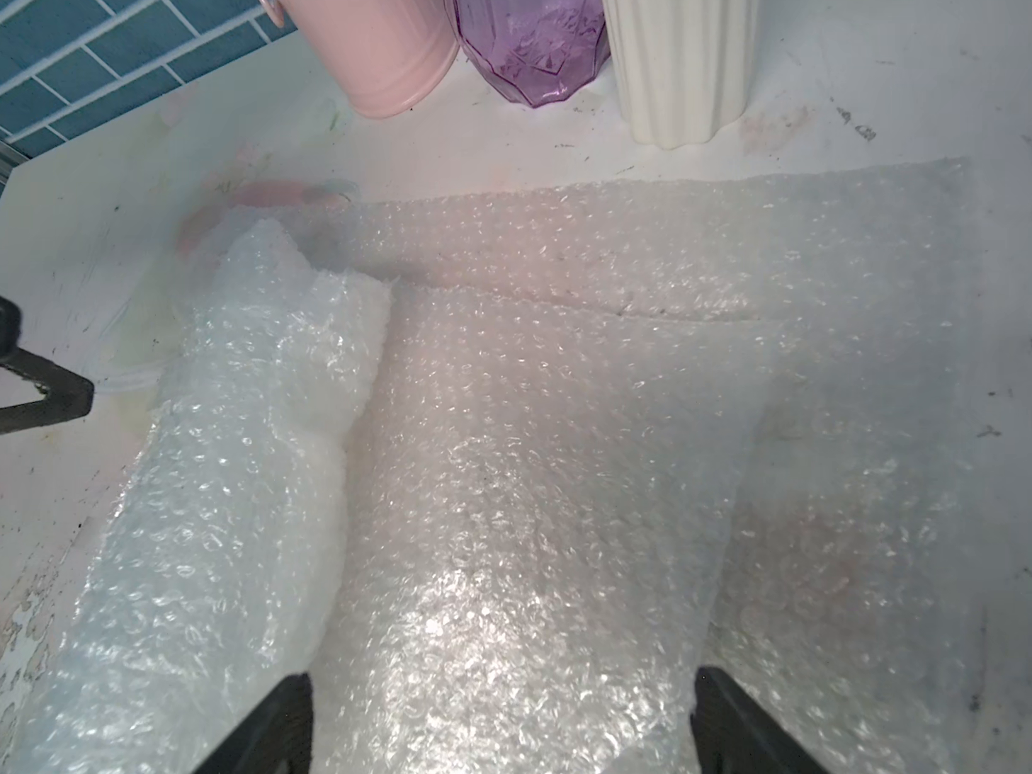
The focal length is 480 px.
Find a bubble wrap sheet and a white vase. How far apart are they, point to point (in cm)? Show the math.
Bubble wrap sheet: pixel (217, 569), depth ≈ 17.3 cm
White vase: pixel (679, 23), depth ≈ 18.3 cm
Offset in the image plane ≈ 25.8 cm
Depth offset = 18.3 - 17.3 = 1.0 cm
Straight-line distance = √(offset in the image plane² + depth offset²) = √(25.8² + 1.0²) = 25.8 cm
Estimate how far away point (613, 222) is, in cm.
23.3
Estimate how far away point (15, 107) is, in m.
0.550
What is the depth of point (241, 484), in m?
0.184
